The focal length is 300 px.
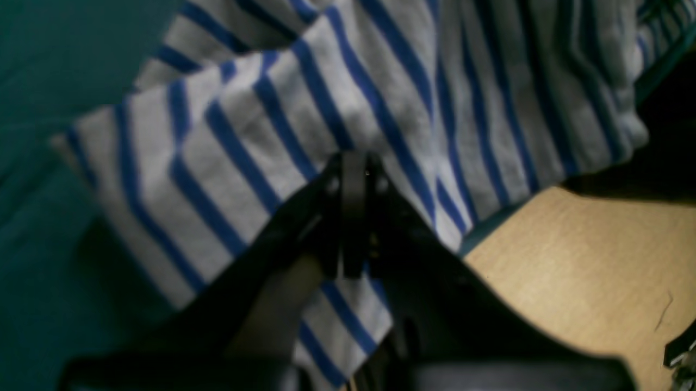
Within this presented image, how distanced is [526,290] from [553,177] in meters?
1.04

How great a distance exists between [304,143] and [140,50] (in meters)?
0.08

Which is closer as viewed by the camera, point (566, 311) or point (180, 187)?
point (180, 187)

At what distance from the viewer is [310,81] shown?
5.14 inches

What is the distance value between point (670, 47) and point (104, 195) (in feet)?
0.99

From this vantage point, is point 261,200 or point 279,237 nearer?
point 279,237

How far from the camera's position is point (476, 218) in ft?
0.52

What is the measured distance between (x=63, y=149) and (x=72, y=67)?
3.7 centimetres

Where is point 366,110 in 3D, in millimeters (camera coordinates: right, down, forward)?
(6, -40, 135)

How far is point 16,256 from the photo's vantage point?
0.424ft

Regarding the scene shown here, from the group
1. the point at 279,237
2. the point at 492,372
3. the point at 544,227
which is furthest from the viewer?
the point at 544,227

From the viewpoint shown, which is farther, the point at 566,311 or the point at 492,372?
the point at 566,311

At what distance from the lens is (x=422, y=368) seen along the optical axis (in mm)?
39

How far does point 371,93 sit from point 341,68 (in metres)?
0.02

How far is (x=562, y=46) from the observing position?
14.5 cm

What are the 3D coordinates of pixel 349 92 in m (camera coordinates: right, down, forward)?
(-0.002, -0.048, 0.133)

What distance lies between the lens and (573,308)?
1.04 m

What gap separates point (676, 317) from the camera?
110.3 cm

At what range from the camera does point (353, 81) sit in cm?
13.4

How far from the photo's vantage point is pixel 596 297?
41.35 inches

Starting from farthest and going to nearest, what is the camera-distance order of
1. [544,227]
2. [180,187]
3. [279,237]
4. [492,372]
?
[544,227]
[180,187]
[279,237]
[492,372]

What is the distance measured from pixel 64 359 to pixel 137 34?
0.503 feet

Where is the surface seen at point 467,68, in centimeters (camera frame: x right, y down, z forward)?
(5.7, -6.5, 14.7)
